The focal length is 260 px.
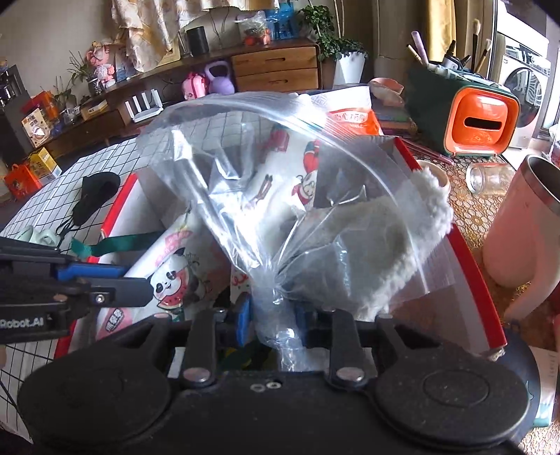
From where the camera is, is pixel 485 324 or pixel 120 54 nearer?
pixel 485 324

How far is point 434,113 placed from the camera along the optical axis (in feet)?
1.076

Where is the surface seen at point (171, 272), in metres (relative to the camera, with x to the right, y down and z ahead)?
(-0.072, 0.023, 0.168)

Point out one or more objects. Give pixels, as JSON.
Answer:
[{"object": "clear zip bag", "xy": [280, 196]}]

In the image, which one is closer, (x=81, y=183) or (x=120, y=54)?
(x=81, y=183)

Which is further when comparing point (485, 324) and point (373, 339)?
point (485, 324)

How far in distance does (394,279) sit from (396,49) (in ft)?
5.562

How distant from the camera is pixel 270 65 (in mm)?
1320

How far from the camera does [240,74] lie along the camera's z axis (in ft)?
4.441

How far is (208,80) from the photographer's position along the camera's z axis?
143.4cm

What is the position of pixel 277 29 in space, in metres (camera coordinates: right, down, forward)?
(0.010, -1.423, 1.354)

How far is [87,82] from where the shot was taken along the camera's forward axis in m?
1.386

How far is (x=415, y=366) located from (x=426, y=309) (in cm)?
13.0

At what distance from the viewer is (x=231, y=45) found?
146.0 cm

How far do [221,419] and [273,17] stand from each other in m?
1.922

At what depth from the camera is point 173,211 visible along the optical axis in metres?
0.284

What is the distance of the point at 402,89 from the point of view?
0.414 meters

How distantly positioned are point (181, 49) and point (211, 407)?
2.028 m
